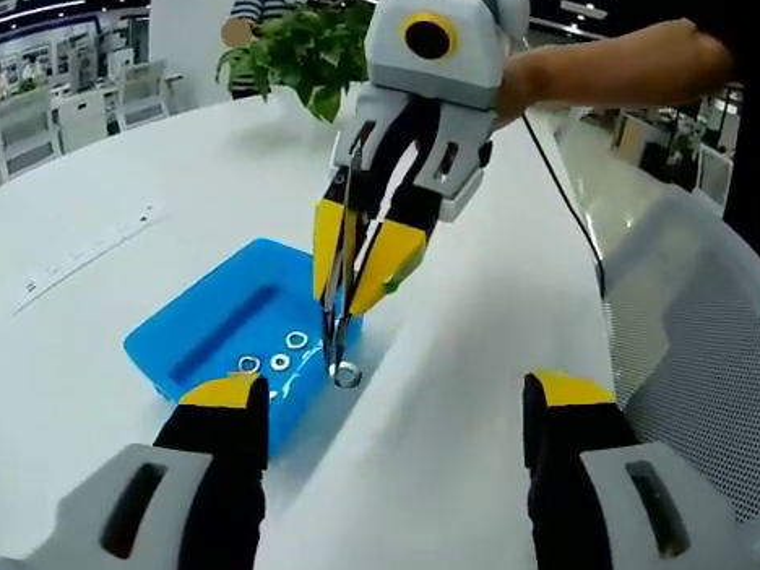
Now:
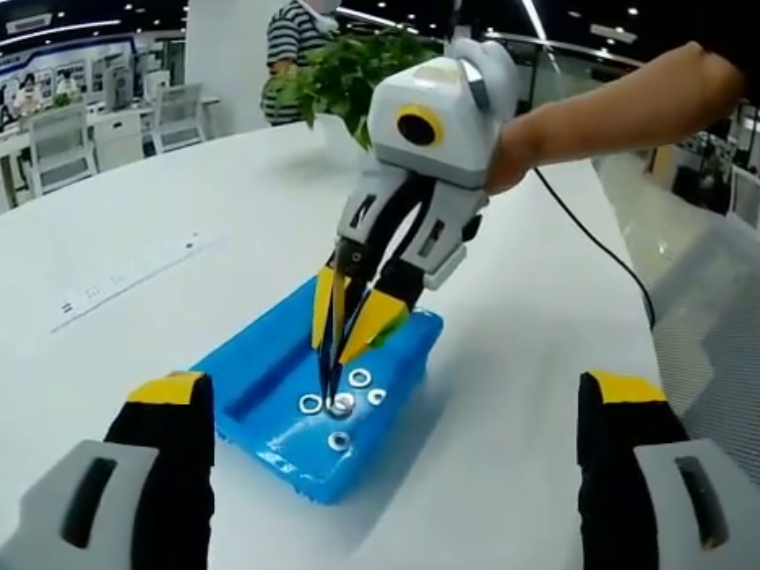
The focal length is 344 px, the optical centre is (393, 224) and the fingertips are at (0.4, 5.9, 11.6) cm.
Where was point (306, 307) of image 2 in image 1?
[246, 269]
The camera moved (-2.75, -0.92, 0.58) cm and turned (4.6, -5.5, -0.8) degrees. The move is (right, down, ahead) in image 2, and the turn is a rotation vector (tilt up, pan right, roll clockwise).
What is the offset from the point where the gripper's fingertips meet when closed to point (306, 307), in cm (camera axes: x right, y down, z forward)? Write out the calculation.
In image 1: (246, 269)
Lens distortion: too large to triangulate
Depth ~ 28.6 cm
Right of the camera ~ -7.6 cm
Down from the camera ~ 7.3 cm
From the fingertips = (right, down, depth) - fingertips = (-7.6, 7.3, 28.6) - (0.4, 5.9, 11.6) = (-8.0, 1.4, 17.0) cm
Is that point where the fingertips would close? no
